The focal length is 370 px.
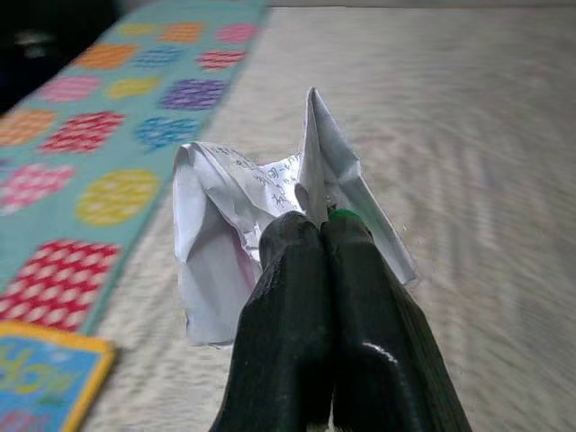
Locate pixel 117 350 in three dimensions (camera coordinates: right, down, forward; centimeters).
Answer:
(-19.7, 15.9, 42.7)

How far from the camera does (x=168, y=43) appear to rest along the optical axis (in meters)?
1.015

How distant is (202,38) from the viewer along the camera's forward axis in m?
1.030

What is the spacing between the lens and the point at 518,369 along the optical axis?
384 mm

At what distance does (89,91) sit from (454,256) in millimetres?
863

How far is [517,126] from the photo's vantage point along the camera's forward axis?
26.98 inches

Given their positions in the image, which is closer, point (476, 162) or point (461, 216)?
point (461, 216)

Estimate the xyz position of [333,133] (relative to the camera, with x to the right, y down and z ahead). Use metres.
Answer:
(0.017, -0.029, 0.133)

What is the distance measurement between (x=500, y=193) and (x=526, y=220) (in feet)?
0.191

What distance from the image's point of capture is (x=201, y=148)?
139mm

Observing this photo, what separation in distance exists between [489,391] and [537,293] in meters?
0.148

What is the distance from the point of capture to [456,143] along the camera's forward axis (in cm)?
65.5

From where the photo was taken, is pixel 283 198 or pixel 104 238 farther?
pixel 104 238

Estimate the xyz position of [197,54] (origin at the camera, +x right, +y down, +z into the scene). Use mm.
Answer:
(-235, -422, 964)

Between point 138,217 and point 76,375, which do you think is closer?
point 76,375

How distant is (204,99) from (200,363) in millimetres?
590

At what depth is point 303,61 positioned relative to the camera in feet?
3.003

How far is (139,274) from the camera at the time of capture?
500 millimetres

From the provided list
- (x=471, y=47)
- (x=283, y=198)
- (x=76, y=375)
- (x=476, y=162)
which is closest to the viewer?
(x=283, y=198)

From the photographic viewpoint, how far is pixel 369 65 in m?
0.885

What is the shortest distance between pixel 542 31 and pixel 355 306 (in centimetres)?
123.4

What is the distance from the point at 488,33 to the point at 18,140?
116.2cm

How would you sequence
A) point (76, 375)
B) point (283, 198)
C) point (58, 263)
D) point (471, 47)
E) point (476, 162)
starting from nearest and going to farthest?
point (283, 198) → point (76, 375) → point (58, 263) → point (476, 162) → point (471, 47)
